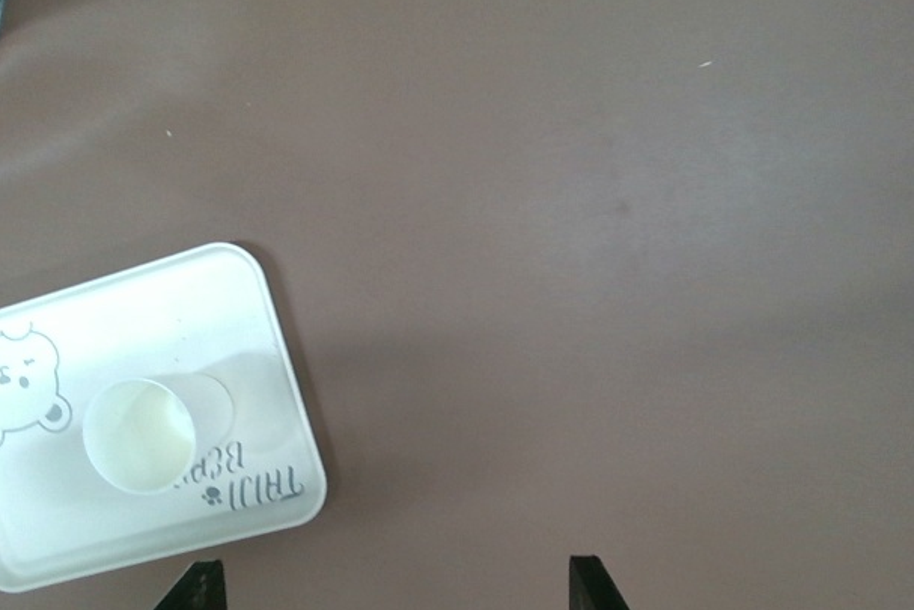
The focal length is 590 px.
Is the cup too far for the gripper's fingertips, given they can travel 500 mm at most? Return a boolean.
Answer:
false
Is the tray near (42, 520) right of the claw? Return a boolean.
Answer:
false
Which way, up or down in the image, would the tray near (42, 520) have to slide to end up at the cup?
Answer:
up
